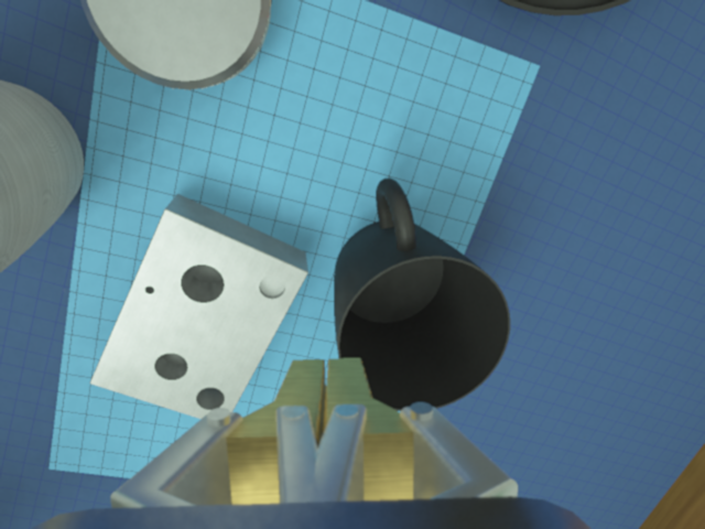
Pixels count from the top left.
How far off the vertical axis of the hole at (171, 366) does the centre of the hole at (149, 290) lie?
2.0 inches

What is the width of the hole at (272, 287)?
0.6 inches

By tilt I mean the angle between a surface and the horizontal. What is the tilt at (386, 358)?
85°

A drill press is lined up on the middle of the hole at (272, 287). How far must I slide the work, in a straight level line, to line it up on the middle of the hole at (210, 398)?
3.4 inches

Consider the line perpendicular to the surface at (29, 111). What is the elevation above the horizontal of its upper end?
5°

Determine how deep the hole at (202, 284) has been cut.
1.1 inches

